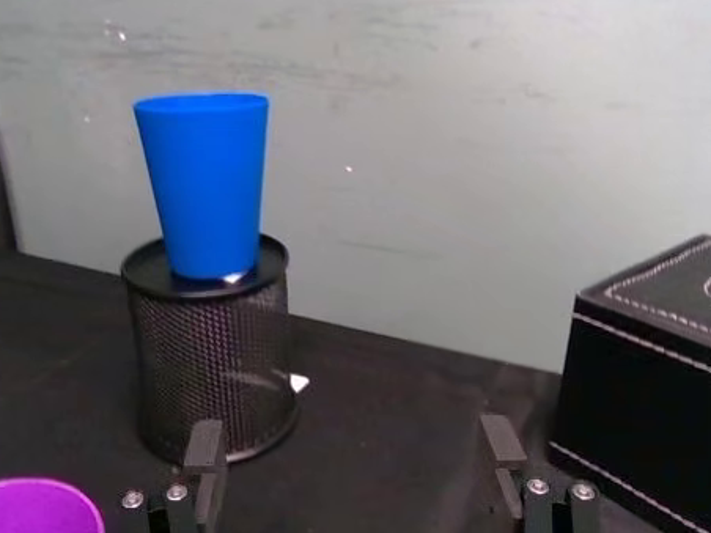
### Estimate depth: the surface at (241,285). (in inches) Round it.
about 11 inches

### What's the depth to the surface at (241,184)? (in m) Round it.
about 0.28 meters

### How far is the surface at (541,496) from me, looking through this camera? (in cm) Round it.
about 14 centimeters

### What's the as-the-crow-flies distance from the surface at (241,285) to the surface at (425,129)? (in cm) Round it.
about 42 centimeters

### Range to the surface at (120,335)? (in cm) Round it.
about 43 centimeters

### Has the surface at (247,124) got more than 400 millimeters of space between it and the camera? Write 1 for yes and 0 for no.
0

